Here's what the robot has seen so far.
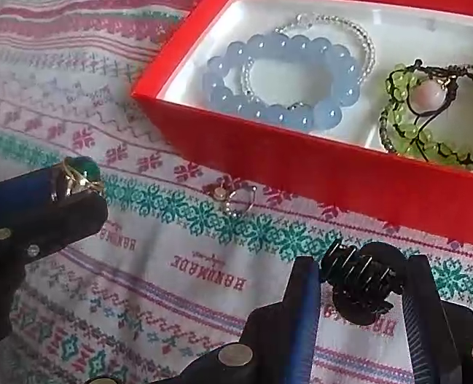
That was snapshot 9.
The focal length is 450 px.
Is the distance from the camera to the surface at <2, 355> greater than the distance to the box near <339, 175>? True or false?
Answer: True.
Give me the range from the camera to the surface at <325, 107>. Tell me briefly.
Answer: That's 17.8 cm.
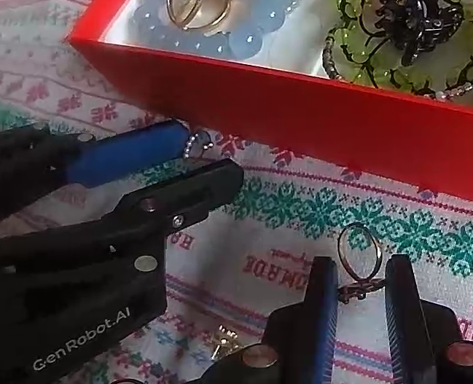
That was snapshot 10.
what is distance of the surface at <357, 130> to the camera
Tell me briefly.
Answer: Around 12.6 cm.
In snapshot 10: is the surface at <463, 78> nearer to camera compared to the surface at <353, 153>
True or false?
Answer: True.
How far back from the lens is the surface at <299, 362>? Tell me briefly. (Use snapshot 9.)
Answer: About 8.1 cm from the camera.
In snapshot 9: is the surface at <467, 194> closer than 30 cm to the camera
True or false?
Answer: True.
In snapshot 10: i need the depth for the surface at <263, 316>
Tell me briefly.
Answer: Estimated at 15.0 cm.
